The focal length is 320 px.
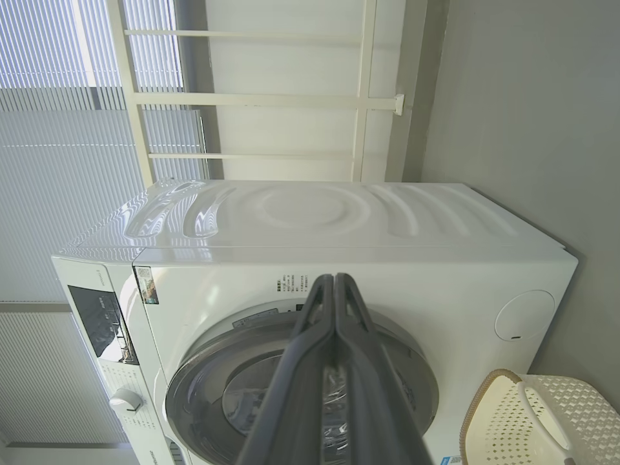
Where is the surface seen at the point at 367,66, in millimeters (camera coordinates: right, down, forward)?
(176, -507, 946)

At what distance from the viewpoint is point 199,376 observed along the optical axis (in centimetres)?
46.8

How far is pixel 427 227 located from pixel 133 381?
543 mm

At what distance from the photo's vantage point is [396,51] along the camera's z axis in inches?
38.66

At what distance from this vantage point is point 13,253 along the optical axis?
1195 millimetres

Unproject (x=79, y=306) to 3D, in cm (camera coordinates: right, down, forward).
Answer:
(-34.1, 10.9, 47.5)

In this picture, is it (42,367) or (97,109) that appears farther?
(42,367)

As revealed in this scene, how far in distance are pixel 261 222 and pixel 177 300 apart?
16.6cm

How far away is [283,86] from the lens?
101.2 centimetres

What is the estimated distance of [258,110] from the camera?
103.2cm

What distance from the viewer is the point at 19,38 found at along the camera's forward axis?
2.951ft

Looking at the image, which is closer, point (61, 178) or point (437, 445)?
point (437, 445)

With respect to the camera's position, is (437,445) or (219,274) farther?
(437,445)

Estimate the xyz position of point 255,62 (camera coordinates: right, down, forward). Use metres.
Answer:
(-0.169, -0.528, 0.979)

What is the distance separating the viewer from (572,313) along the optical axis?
47.1cm

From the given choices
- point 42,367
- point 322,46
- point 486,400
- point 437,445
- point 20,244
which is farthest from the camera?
point 42,367

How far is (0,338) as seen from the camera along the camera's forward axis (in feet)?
4.499

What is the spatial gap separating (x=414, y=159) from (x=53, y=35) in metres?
1.137

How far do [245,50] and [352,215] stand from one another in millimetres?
731

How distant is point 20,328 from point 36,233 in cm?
50.6

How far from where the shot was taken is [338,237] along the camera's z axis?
1.548ft

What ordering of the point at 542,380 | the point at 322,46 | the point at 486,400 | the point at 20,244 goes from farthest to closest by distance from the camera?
the point at 20,244 → the point at 322,46 → the point at 486,400 → the point at 542,380

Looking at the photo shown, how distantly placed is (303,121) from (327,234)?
0.687 meters
